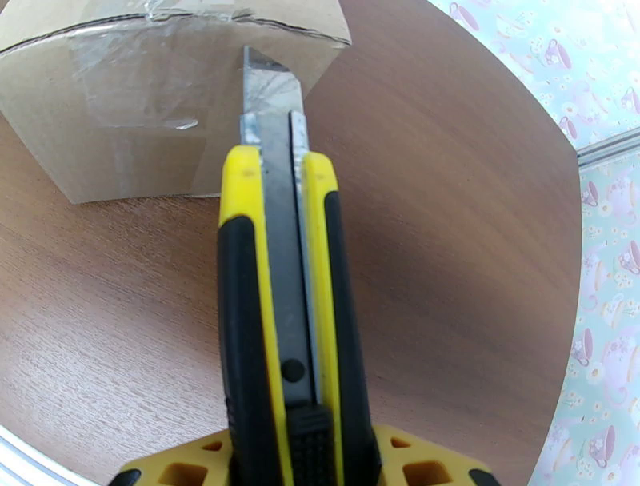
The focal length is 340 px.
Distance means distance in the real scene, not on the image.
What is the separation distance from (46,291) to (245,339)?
205 mm

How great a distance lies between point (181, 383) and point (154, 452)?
5.9cm

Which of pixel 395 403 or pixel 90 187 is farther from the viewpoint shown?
pixel 395 403

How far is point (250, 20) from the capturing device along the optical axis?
0.08 meters

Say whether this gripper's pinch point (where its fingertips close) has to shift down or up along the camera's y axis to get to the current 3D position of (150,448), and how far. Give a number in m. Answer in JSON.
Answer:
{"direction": "down", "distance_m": 0.078}

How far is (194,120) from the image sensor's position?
12.3cm

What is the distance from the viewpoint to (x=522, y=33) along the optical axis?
361 millimetres

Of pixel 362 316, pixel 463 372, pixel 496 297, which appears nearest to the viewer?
pixel 362 316

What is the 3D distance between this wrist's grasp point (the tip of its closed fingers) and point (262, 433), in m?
0.04

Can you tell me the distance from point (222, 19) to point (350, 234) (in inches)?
7.89

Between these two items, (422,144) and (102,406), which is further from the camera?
(422,144)

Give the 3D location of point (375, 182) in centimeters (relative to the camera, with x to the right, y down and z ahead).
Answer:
(5.7, -7.1, 27.6)

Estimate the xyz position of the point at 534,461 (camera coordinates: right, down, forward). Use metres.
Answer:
(0.331, 0.285, 0.333)

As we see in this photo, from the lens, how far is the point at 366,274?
0.26m

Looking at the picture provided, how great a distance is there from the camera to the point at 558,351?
36.4 cm

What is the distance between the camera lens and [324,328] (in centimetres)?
7.2

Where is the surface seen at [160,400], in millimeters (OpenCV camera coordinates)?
(-100, 91, 198)

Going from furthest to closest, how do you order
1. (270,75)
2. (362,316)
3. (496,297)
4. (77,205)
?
(496,297)
(362,316)
(77,205)
(270,75)

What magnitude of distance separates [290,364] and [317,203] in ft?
0.12

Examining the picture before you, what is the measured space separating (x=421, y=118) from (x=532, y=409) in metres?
0.38

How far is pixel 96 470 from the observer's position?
17.1cm

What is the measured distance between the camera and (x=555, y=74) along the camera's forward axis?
15.57 inches

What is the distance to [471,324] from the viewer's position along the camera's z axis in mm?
297

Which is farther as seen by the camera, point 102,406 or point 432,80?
point 432,80

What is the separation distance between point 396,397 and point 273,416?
0.23m

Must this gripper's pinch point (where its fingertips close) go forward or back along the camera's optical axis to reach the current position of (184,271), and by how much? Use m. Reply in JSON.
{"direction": "forward", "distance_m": 0.125}

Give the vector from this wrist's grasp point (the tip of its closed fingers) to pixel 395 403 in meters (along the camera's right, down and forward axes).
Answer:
(0.071, 0.065, 0.169)
